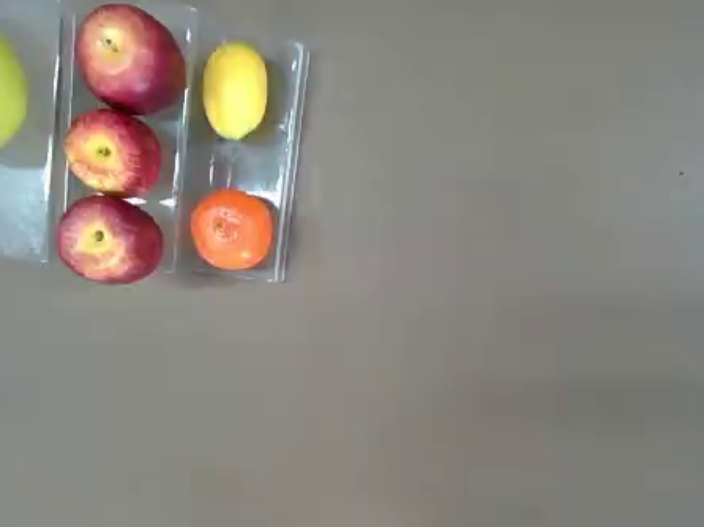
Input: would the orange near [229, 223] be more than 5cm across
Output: yep
